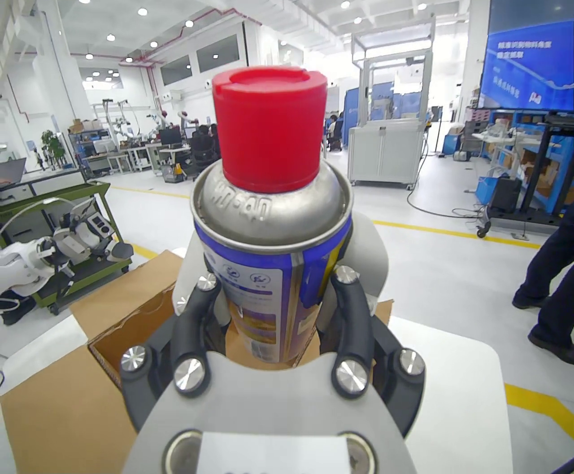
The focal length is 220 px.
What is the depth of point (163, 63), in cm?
581.6
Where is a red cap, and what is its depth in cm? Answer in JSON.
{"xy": [268, 135], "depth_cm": 6.0}
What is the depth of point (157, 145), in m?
4.086
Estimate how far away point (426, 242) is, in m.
1.771
